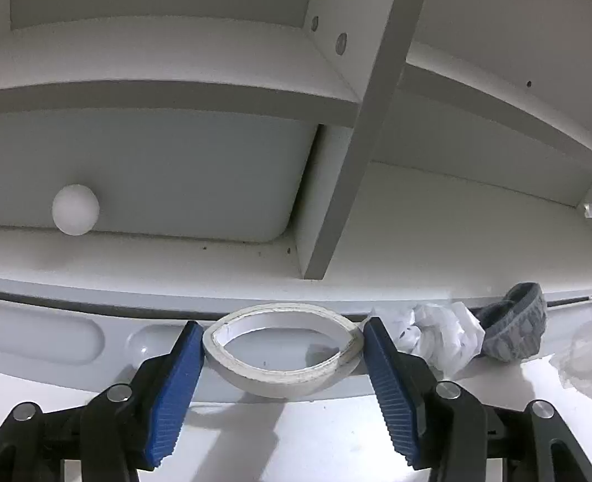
If I'm looking through this camera, how far away is the point at x=282, y=302? (Unit: centimeters) -> 18.4cm.
If I'm looking through this camera, how far away is the point at x=98, y=185? (Unit: centimeters) -> 17.3cm.
If I'm looking through this camera, how far away is the point at x=293, y=204? (Unit: centimeters) -> 21.8cm.
If I'm looking through this camera, how far away is the point at x=273, y=369? (Unit: centimeters) -> 15.9cm.
If I'm looking through this camera, how far away is the point at x=447, y=280? (Unit: centimeters) -> 22.2cm.
